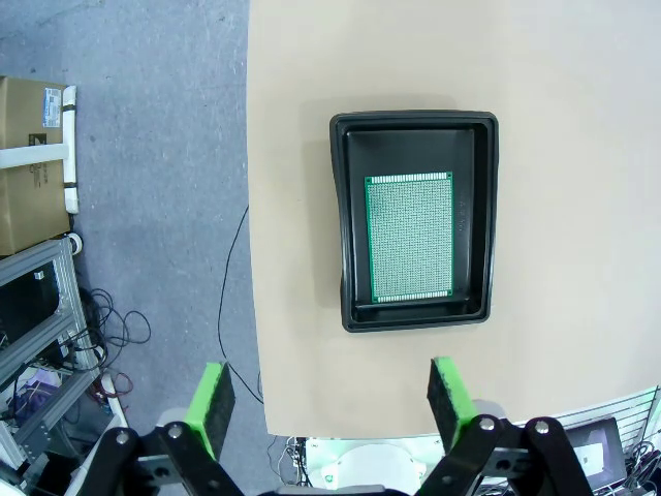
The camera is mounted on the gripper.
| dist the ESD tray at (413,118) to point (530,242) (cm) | 17.6 |
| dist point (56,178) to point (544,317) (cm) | 150.4 |
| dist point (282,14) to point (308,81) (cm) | 6.8 |
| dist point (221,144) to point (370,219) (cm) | 98.0 |
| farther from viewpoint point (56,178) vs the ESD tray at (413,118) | point (56,178) |
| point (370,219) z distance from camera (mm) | 328 |
